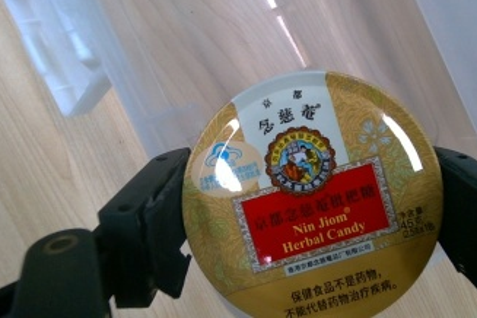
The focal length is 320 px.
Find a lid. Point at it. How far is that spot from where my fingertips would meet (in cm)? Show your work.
Where the fingertips would meet: pixel (304, 167), depth ~ 11.2 cm
Lid: pixel (312, 190), depth ~ 8.0 cm
Forward = object depth - fingertip depth = 8.0 - 11.2 = -3.2 cm
Right of the fingertips ~ 0.0 cm
Down from the fingertips ~ 0.3 cm
Distance = sqrt(forward**2 + right**2 + down**2) = sqrt((-3.2)**2 + 0.0**2 + 0.3**2) = 3.2 cm
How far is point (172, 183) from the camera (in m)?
0.08
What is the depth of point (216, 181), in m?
0.08
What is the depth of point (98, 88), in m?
0.13
